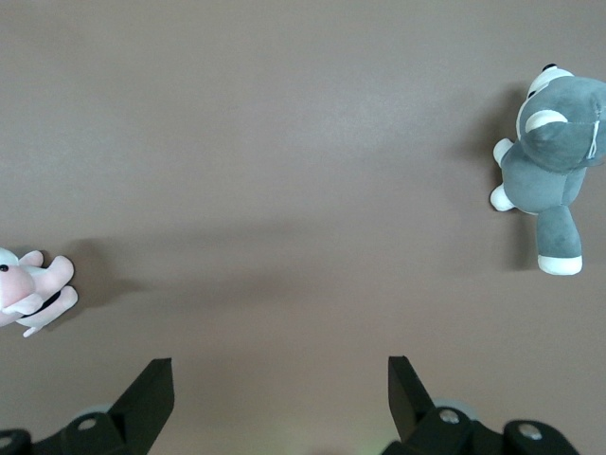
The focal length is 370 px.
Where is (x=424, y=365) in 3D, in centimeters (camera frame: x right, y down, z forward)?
(20.8, 23.7, 63.4)

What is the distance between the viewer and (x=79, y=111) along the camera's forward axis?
58.2cm

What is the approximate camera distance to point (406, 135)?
0.572 metres

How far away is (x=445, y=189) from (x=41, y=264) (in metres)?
0.681

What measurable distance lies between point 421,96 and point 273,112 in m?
0.231

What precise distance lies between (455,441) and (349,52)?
1.846 ft

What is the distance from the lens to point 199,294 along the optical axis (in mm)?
627

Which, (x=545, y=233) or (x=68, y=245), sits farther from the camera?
(x=68, y=245)

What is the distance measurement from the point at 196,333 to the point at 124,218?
23.1 cm

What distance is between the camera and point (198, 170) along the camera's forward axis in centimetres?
59.1

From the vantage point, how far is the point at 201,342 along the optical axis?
25.27 inches

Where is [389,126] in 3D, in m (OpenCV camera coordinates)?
(0.131, -0.160, 0.570)

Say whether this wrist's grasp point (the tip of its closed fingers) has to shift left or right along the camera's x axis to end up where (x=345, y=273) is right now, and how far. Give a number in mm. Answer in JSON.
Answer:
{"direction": "right", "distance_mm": 77}

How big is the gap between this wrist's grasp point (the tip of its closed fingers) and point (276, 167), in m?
0.453

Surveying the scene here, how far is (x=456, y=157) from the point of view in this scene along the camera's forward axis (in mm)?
575

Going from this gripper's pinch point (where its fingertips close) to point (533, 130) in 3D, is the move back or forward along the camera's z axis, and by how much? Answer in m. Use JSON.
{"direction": "forward", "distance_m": 0.275}

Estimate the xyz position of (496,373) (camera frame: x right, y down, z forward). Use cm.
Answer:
(33.3, 25.0, 63.2)

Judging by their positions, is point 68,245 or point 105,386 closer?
point 68,245

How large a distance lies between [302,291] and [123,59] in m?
0.467

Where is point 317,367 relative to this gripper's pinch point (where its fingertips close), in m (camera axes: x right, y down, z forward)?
(0.033, 0.183, 0.479)

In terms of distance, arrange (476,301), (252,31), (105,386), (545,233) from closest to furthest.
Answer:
(545,233)
(252,31)
(476,301)
(105,386)

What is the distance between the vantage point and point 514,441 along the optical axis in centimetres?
9.3

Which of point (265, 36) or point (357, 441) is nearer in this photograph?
point (265, 36)

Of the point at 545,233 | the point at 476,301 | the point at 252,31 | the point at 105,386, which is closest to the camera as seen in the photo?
the point at 545,233

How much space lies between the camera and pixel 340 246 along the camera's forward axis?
60.5cm

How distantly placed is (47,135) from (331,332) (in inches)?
22.49

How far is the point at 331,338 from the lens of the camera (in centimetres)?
63.2
